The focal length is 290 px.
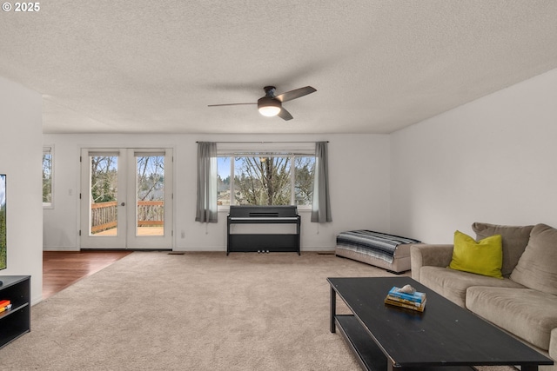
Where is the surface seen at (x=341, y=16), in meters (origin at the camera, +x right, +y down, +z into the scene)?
(0.38, -1.02, 1.78)

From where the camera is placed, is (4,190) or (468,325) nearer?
(468,325)

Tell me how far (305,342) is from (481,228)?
2196 millimetres

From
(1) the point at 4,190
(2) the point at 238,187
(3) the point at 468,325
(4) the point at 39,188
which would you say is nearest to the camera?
(3) the point at 468,325

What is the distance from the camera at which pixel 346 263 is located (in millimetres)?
4832

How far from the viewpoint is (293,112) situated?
13.4 feet

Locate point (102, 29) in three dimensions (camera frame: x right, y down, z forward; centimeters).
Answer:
(-115, -102, 192)

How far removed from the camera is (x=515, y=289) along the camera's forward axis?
2.31m

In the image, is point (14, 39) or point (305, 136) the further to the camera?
point (305, 136)

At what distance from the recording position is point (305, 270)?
14.4 ft

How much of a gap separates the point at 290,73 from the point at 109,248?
5181mm

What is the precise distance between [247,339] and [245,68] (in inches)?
89.8

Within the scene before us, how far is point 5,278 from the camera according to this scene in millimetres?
2484

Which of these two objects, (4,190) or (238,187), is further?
(238,187)

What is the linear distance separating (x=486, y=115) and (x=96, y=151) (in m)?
6.46

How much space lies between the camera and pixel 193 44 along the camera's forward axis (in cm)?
212

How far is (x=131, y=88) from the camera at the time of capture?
3078 mm

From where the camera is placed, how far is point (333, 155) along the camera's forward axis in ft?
19.3

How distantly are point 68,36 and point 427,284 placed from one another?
3609mm

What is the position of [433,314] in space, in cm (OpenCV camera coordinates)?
(99, 83, 187)

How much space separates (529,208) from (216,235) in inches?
188

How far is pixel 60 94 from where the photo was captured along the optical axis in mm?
3252

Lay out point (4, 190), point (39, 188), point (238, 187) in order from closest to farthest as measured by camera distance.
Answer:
point (4, 190) < point (39, 188) < point (238, 187)
